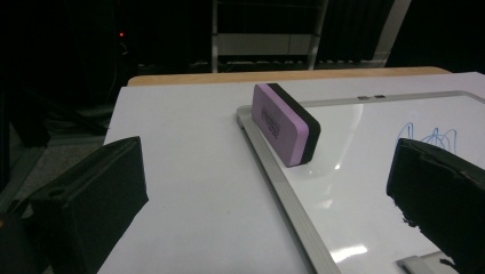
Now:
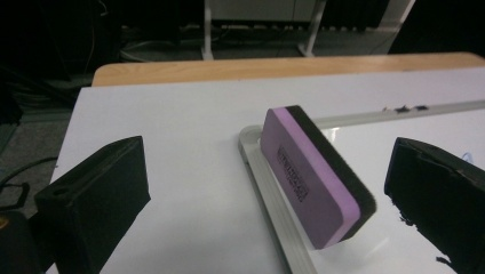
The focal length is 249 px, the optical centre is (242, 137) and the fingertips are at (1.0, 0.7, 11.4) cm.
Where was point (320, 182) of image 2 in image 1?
[285, 116]
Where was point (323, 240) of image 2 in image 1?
[289, 155]
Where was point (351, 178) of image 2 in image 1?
[305, 114]
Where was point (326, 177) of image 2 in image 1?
[289, 113]
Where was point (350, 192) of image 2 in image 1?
[304, 120]
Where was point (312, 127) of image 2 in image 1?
[284, 92]
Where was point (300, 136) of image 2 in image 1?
[274, 96]
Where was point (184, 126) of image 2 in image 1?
[196, 108]
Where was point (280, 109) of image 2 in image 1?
[263, 84]
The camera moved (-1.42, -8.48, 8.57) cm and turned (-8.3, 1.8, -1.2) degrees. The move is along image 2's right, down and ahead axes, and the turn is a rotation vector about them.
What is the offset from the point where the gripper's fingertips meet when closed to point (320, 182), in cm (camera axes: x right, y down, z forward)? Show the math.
Same point in image 1: (285, 116)
Lens distortion: small
With the camera's turn undone = (285, 116) rotated by (8.3, -1.8, 1.2) degrees = (279, 80)
Parallax in y = 80 - 182 = -102 px
Pixels from centre = 80 - 137 = -57 px
Depth = (focal length * move down - pixels from centre * move ahead) / parallax = (249 * (-8.48) - (-57) * 8.57) / (-102) = (-2111.52 - (-488.49)) / (-102) = -1623.03 / (-102) = 15.9 cm
Right of the camera = (x - centre x) * depth / focal length = (320 - 242) * 15.9 / 249 = 5.0 cm
Down from the camera = (y - centre y) * depth / focal length = (182 - 137) * 15.9 / 249 = 2.9 cm
Offset = (right, down, depth) - fingertips = (5.0, 2.9, 15.9) - (1.0, 0.7, 11.4) = (4.0, 2.2, 4.5) cm
Would the fingertips close on that exact spot? no
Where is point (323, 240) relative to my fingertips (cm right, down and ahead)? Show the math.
Same point in image 1: (289, 155)
Lens distortion: small
With the camera's turn undone = (289, 155) rotated by (8.3, -1.8, 1.2) degrees = (281, 120)
Parallax in y = 120 - 240 = -120 px
Pixels from centre = 120 - 137 = -17 px
Depth = (focal length * move down - pixels from centre * move ahead) / parallax = (249 * (-8.48) - (-17) * 8.57) / (-120) = (-2111.52 - (-145.69)) / (-120) = -1965.83 / (-120) = 16.4 cm
Right of the camera = (x - centre x) * depth / focal length = (323 - 242) * 16.4 / 249 = 5.3 cm
Down from the camera = (y - centre y) * depth / focal length = (240 - 137) * 16.4 / 249 = 6.8 cm
Offset = (right, down, depth) - fingertips = (5.3, 6.8, 16.4) - (1.0, 0.7, 11.4) = (4.3, 6.1, 5.0) cm
Would the fingertips close on that exact spot? no
